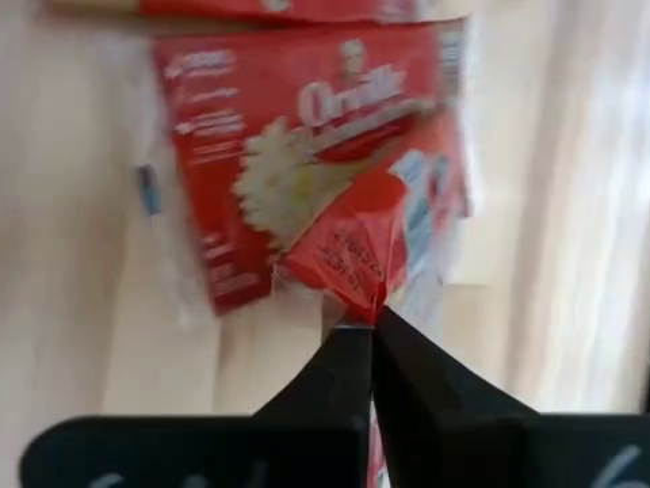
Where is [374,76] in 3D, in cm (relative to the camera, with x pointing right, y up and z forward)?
(2.2, 7.3, 19.2)

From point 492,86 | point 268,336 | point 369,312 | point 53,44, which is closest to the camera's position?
point 369,312

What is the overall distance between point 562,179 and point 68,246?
0.313 meters

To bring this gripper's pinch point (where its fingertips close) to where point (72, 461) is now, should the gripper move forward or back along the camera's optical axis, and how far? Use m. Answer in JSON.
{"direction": "back", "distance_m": 0.074}

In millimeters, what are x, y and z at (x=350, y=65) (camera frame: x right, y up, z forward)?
(11, 75, 185)

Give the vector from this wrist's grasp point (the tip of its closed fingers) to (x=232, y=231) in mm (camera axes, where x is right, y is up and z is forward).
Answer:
(-48, 24, 62)

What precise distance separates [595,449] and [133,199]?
158mm

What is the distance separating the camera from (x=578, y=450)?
0.114ft

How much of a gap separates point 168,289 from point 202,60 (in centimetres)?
8.5

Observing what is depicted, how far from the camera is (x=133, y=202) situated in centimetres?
16.0

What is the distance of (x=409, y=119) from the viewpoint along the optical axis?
20.7cm

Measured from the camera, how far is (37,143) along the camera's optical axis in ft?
0.465

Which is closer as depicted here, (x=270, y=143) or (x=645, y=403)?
(x=270, y=143)

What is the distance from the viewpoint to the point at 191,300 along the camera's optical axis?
17.4cm

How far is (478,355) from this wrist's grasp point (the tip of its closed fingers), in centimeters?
20.5

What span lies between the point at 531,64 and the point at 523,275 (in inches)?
5.51

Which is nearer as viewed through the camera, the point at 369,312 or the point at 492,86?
the point at 369,312

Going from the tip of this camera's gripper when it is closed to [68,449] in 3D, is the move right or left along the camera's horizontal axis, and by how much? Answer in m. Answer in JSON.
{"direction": "left", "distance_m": 0.033}

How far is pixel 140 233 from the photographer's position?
0.532 feet

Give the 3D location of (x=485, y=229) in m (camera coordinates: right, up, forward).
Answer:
(0.101, 0.009, 0.274)

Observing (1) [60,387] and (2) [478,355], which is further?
(2) [478,355]

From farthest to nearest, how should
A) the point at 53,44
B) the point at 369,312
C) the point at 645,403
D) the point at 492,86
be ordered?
the point at 645,403 → the point at 492,86 → the point at 53,44 → the point at 369,312

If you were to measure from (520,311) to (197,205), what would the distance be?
0.243 metres

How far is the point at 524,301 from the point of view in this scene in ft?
1.012

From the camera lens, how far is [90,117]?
0.487 ft

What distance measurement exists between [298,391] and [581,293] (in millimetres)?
359

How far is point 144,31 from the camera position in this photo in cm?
15.0
